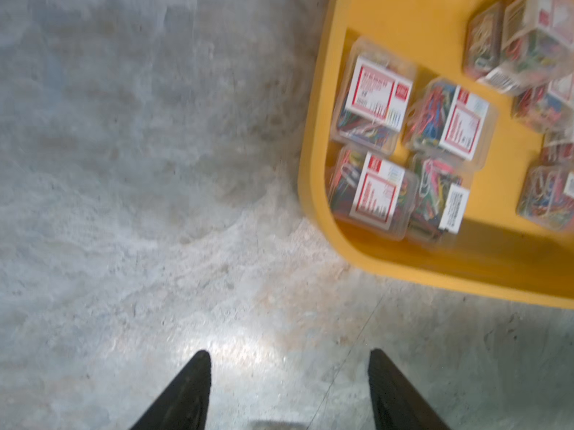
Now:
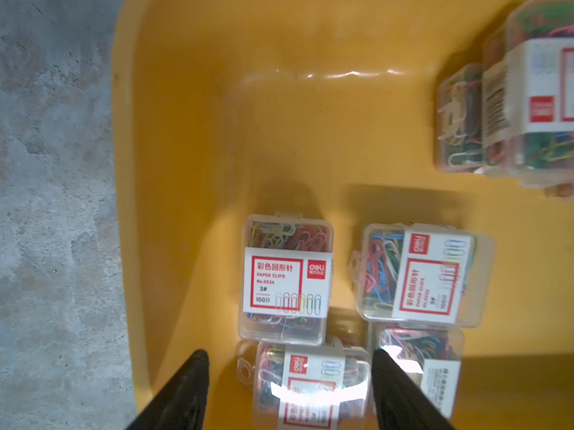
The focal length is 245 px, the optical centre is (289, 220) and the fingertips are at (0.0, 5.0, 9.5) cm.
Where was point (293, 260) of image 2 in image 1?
[388, 78]
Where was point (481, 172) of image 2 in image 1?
[490, 77]
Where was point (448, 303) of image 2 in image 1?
[471, 144]
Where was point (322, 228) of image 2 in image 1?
[406, 68]
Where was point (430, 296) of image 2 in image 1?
[463, 135]
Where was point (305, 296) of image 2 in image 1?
[391, 110]
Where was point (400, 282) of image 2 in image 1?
[448, 120]
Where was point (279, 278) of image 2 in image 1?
[376, 89]
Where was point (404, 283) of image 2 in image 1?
[450, 122]
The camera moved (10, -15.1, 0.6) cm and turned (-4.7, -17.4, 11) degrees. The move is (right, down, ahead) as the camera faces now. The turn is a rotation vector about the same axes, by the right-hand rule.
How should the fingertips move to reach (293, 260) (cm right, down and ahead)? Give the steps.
Same point in image 1: (388, 78)
Lens distortion: small
With the camera's turn undone = (388, 78) rotated by (4.7, 17.4, -11) degrees = (458, -9)
Disparity in y = -9 − 260 = -269 px
Pixels from centre = -9 − 220 = -229 px
Depth = (focal length × move down − pixels from centre × move ahead) ÷ disparity = (245 × (-15.1) − (-229) × 0.6) ÷ (-269) = (-3699.5 − (-137.4)) ÷ (-269) = -3562.1 ÷ (-269) = 13.2 cm
Right of the camera ≈ 0.2 cm
Down from the camera ≈ 2.0 cm
From the fingertips = (right, down, depth) − fingertips = (0.2, 2.0, 13.2) − (0.0, 5.0, 9.5) = (0.2, -3.0, 3.7) cm
Between the fingers? no
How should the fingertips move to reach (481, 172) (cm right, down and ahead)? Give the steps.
Same point in image 1: (490, 77)
Lens distortion: small
With the camera's turn undone = (490, 77) rotated by (4.7, 17.4, -11) degrees = (632, -81)
Disparity in y = -81 − 172 = -253 px
Pixels from centre = -81 − 220 = -301 px
Depth = (focal length × move down − pixels from centre × move ahead) ÷ disparity = (245 × (-15.1) − (-301) × 0.6) ÷ (-253) = (-3699.5 − (-180.6)) ÷ (-253) = -3518.9 ÷ (-253) = 13.9 cm
Right of the camera ≈ 11.0 cm
Down from the camera ≈ -2.6 cm
From the fingertips = (right, down, depth) − fingertips = (11.0, -2.6, 13.9) − (0.0, 5.0, 9.5) = (11.0, -7.6, 4.4) cm
Between the fingers? no
